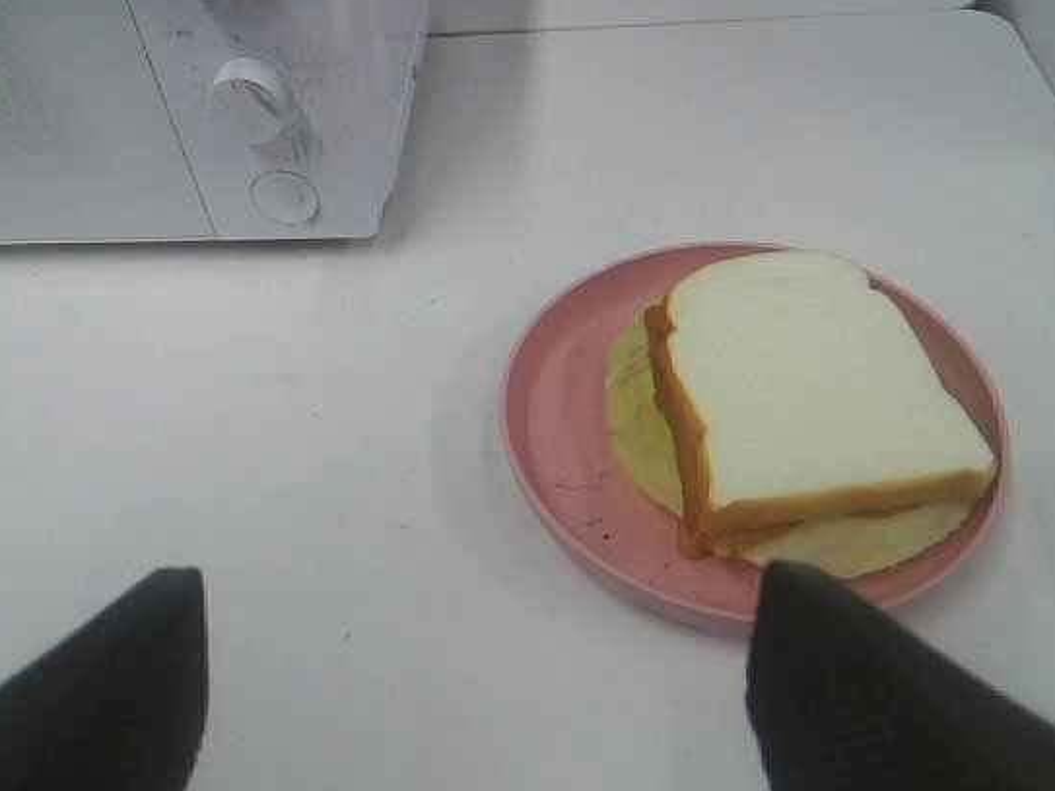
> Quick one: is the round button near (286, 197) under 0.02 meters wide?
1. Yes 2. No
2
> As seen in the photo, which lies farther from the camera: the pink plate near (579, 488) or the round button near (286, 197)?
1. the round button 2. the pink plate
1
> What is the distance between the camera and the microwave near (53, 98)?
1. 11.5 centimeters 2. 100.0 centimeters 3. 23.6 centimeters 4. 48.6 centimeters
4
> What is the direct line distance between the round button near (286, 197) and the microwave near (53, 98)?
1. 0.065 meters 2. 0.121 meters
2
